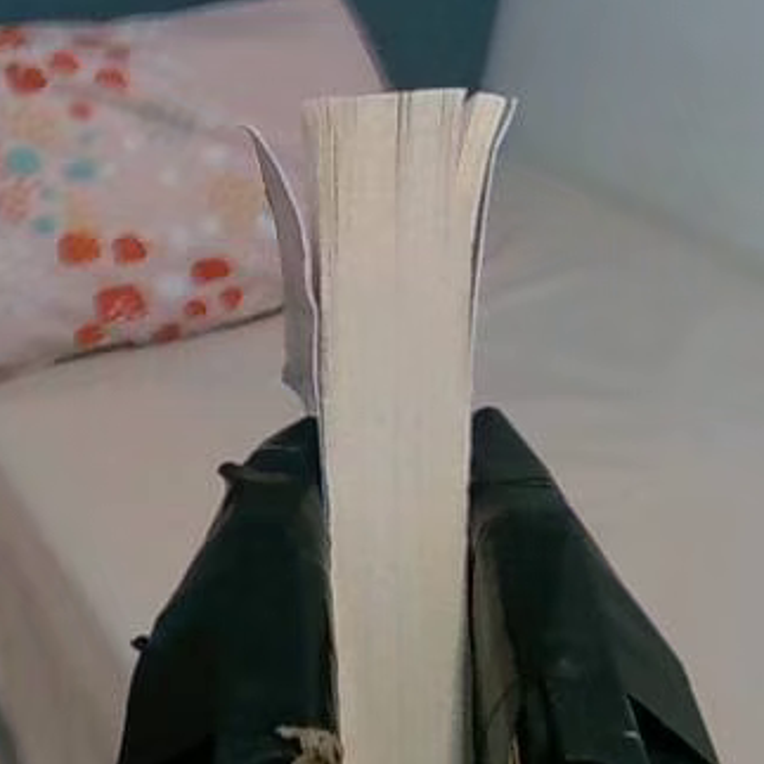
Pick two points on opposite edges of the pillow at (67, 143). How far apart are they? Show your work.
Physical span ≈ 30.9 cm
Edge pixels: (24, 25), (140, 341)
Apparent span = √((140 - 24)² + (341 - 25)²) = 337 px
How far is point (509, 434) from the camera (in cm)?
10.3
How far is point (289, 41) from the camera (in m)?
0.964
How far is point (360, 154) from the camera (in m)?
0.099
